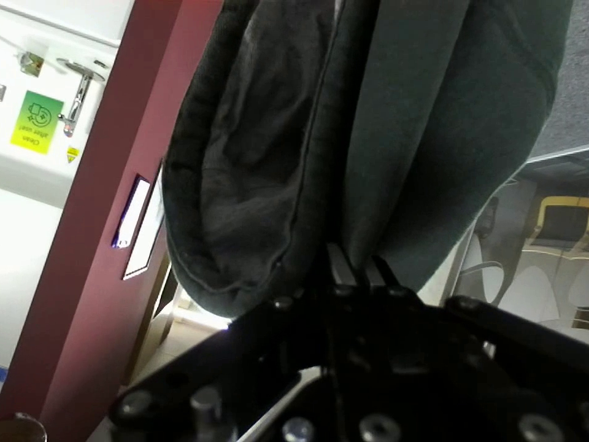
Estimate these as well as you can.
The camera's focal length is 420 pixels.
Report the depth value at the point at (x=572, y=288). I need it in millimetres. 3074 mm, roughly.
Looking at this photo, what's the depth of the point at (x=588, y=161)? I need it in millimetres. About 3541 mm.
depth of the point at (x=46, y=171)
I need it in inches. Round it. About 81 in.
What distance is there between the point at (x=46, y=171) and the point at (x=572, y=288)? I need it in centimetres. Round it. Approximately 343 cm.
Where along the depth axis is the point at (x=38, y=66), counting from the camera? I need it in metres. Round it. 1.99 m from the camera.
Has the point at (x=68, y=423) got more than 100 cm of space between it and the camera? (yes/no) yes
